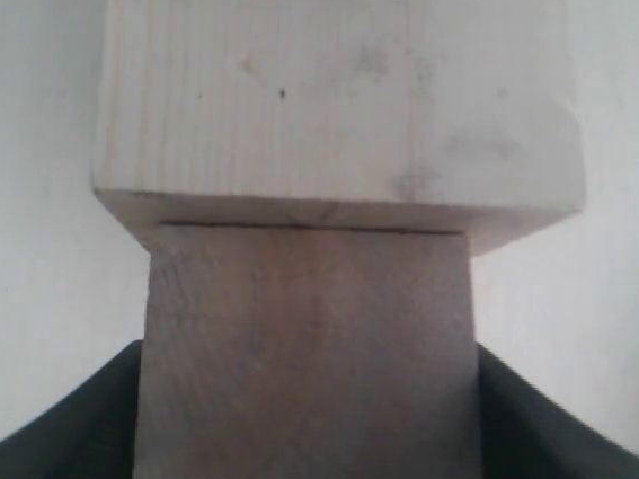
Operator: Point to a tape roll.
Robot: tape roll not found
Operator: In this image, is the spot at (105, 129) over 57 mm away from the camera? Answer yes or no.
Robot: yes
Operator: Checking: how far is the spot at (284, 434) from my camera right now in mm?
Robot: 84 mm
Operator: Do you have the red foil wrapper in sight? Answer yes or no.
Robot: no
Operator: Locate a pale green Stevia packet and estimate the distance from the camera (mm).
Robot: not in the image
